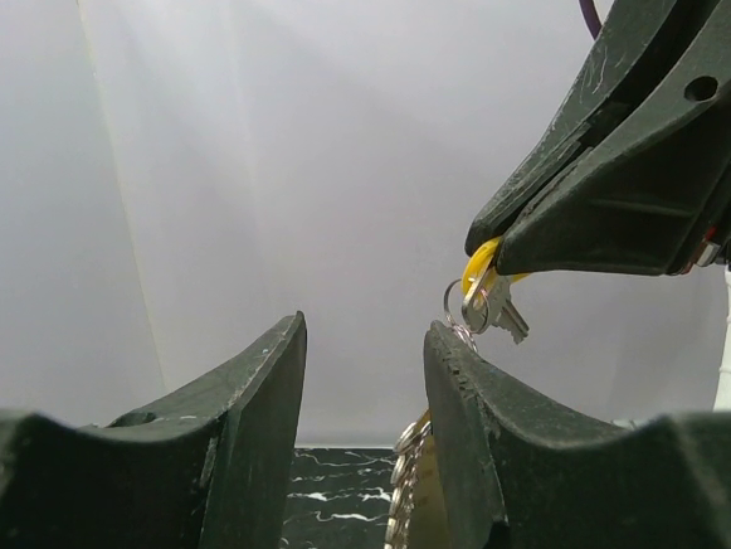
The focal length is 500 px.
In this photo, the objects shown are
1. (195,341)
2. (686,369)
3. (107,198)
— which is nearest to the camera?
(686,369)

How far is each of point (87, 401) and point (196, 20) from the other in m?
0.572

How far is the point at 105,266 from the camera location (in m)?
0.769

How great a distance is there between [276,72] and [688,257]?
62.1 centimetres

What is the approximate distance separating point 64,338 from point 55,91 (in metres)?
0.346

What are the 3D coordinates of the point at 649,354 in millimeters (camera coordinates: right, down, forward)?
(417, 117, 716)

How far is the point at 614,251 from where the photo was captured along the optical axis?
0.172m

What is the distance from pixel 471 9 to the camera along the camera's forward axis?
607 mm

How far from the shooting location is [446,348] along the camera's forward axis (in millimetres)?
115

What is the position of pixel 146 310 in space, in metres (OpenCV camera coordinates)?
(-0.381, 0.062, 0.857)

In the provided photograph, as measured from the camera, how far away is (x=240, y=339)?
831 millimetres

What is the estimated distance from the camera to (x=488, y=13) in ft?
1.983

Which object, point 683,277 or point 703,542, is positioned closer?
point 703,542

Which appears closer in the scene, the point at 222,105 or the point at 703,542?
the point at 703,542

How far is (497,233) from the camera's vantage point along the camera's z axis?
0.499 feet

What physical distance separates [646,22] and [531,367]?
2.165 ft

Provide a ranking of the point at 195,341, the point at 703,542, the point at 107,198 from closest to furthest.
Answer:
1. the point at 703,542
2. the point at 107,198
3. the point at 195,341

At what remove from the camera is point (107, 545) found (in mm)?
47

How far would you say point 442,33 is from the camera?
622mm

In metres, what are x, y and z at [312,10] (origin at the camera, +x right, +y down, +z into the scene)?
(-0.070, -0.348, 0.644)

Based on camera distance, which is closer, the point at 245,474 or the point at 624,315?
the point at 245,474

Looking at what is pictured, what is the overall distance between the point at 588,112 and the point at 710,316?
0.672 metres

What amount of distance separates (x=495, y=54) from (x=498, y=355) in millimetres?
431
